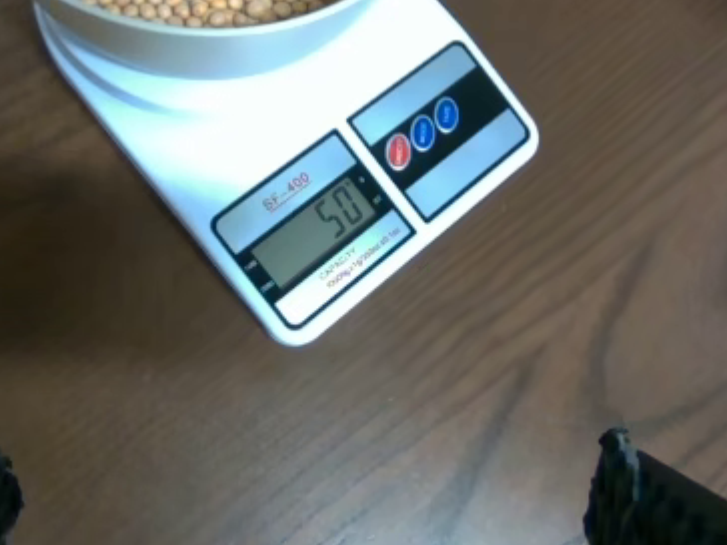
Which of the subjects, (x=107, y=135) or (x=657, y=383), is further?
(x=657, y=383)

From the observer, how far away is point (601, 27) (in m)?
0.34

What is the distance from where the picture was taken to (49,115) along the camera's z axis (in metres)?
0.27

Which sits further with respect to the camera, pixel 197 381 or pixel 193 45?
pixel 197 381

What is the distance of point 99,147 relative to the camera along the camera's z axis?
271 millimetres

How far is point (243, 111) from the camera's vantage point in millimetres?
261

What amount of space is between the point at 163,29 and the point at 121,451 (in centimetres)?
16.1

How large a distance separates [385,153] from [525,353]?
0.11 metres

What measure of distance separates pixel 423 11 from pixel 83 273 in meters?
0.19

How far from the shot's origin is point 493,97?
0.30 m

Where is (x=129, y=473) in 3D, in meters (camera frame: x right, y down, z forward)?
(-0.091, 0.078, 0.248)

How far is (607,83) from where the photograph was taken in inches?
13.15

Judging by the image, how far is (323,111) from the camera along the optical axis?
0.27 metres

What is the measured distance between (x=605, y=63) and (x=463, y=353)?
0.17m

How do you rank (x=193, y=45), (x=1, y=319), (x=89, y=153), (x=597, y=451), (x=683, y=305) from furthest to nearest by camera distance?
(x=683, y=305) > (x=597, y=451) > (x=89, y=153) > (x=1, y=319) > (x=193, y=45)

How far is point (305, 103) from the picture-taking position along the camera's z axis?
0.27 meters

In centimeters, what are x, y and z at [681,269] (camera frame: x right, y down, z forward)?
(15.0, -0.2, 32.0)

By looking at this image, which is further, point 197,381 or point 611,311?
point 611,311

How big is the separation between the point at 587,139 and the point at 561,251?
0.06m

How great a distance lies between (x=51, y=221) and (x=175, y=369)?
0.266ft

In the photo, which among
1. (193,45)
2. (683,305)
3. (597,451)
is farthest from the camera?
(683,305)

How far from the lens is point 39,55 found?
27.3 centimetres

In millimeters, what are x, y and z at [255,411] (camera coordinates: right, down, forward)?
(-44, 56, 263)
